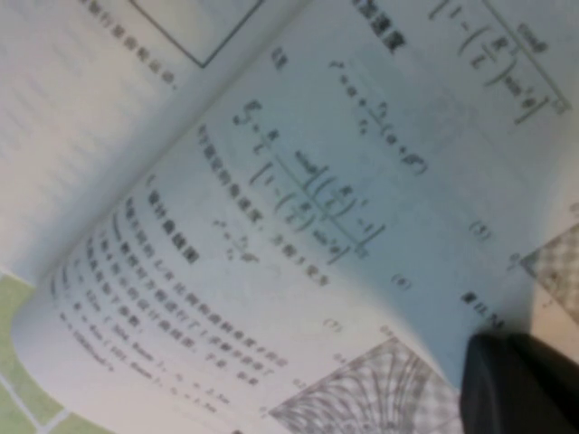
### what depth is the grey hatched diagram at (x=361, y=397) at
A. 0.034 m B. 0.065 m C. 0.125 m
C

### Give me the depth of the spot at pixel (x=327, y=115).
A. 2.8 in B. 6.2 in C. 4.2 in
C

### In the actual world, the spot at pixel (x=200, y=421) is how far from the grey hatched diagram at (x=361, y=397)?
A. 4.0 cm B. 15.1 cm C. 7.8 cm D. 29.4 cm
A

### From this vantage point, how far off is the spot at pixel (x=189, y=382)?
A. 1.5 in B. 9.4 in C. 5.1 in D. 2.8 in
C

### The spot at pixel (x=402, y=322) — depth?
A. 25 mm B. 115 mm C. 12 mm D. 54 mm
B

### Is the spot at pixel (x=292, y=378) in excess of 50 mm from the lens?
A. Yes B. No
A

